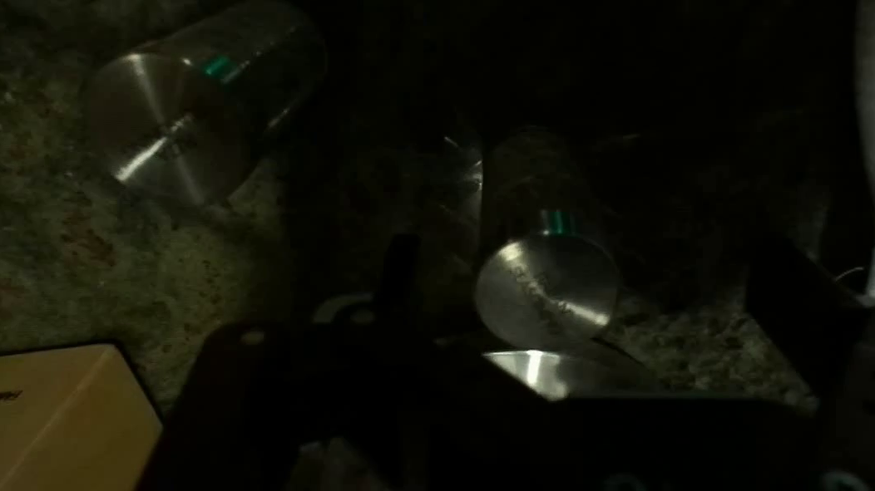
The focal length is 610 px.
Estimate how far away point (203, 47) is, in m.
0.168
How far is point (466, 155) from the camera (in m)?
0.260
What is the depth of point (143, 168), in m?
0.163
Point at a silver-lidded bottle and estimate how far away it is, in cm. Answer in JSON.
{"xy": [191, 101], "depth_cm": 15.8}
